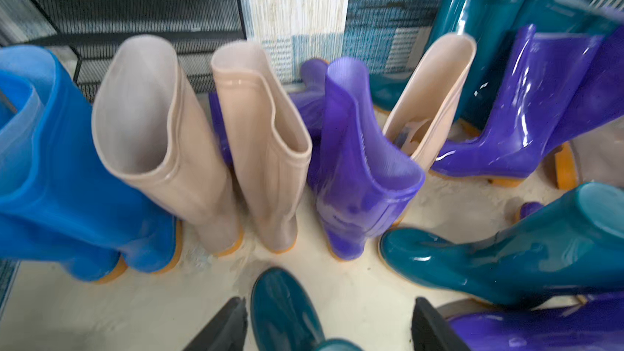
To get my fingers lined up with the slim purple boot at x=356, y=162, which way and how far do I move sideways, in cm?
2.1 centimeters to the right.
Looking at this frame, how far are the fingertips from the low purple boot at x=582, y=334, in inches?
13.8 inches.
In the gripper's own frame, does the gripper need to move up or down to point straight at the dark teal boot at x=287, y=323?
Down.
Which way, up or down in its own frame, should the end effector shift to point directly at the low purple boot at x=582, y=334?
Down.
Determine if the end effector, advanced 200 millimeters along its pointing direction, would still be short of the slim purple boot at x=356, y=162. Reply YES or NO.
NO.
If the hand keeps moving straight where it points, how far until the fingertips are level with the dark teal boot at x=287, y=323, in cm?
14.0 centimeters.
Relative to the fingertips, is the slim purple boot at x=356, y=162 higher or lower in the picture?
Higher.
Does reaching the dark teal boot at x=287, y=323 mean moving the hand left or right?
Left.
